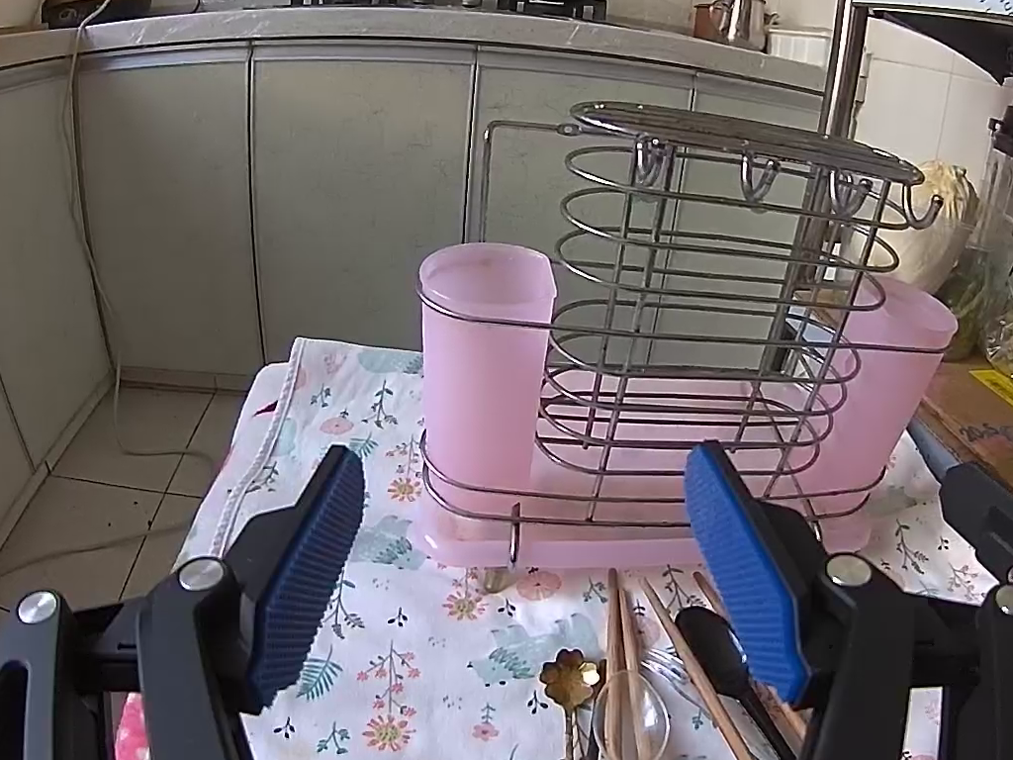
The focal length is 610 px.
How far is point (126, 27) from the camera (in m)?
0.83
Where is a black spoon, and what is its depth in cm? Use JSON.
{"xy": [710, 636], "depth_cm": 26.2}
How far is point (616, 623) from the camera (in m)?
0.28
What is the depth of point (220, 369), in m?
1.15
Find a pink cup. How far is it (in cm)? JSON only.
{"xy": [480, 368], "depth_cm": 25.7}
